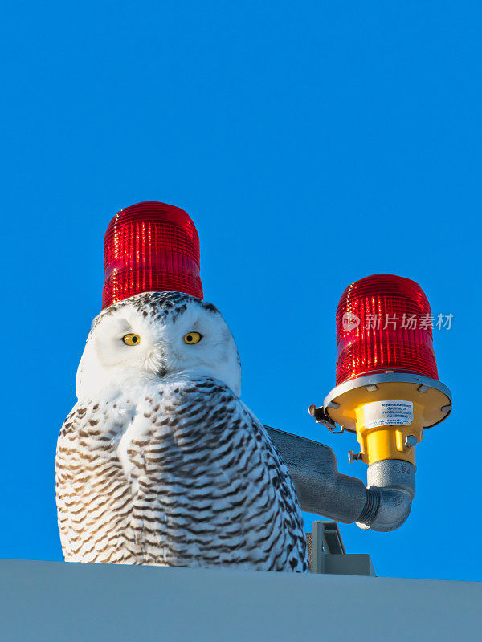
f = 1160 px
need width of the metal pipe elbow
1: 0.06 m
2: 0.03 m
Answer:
1
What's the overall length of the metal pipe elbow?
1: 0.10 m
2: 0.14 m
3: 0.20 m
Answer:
1
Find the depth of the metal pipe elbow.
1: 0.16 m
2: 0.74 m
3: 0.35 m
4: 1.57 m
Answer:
4
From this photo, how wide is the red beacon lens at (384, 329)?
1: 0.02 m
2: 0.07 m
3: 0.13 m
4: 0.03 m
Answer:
3
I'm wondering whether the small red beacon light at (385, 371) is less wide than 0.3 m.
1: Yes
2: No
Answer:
1
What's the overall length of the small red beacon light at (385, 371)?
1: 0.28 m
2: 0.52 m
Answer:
1
